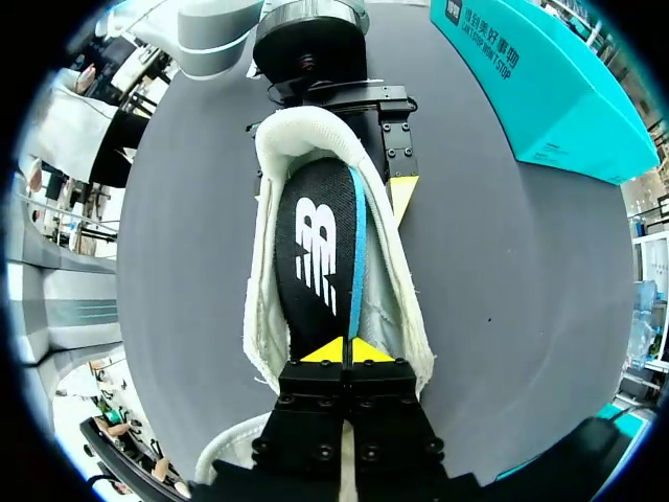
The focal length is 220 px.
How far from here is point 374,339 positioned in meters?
0.12

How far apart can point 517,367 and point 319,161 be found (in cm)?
25.1

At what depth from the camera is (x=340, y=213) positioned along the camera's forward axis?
0.10 metres

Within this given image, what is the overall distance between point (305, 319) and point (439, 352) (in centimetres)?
12.8

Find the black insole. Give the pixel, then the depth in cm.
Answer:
(318, 252), 10.2 cm

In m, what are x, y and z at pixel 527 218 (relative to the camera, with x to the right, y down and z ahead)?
(0.181, -0.040, 0.166)

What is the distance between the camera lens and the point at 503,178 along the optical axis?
0.17 meters

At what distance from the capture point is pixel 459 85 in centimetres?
18.6

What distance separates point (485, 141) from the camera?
0.582 feet

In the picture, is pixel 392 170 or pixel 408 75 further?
pixel 408 75

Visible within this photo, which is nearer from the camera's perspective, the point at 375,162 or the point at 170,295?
the point at 375,162

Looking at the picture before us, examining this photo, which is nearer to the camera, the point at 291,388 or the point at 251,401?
the point at 291,388

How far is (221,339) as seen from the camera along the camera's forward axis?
19.6 centimetres

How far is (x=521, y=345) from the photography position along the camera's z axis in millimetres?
156

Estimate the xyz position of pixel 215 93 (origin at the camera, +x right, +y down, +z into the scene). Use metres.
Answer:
(-0.223, -0.275, 0.239)

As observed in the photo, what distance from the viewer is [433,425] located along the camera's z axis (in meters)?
0.16

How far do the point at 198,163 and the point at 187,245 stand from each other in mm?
111

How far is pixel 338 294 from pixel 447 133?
198mm
